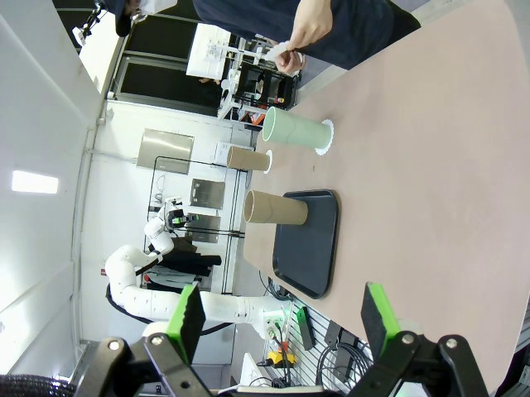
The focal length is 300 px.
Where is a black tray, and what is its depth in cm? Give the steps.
Location: (304, 248)
Endpoints: (299, 289), (310, 191)
Size in the image = sqrt((310 - 299)^2 + (289 - 191)^2) = 99 px
Physical size ≈ 26.6 cm
Distance = focal length * physical size / size in the image = 300 * 26.6 / 99 = 80.6 cm
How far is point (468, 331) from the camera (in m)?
0.308
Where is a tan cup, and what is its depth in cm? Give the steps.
Location: (263, 207)
Endpoints: (244, 206), (308, 210)
Size in the image = sqrt((308 - 244)^2 + (210 - 206)^2) = 64 px
Physical size ≈ 17.2 cm
Distance = focal length * physical size / size in the image = 300 * 17.2 / 64 = 80.6 cm
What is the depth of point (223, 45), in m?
3.050
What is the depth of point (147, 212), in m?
4.312
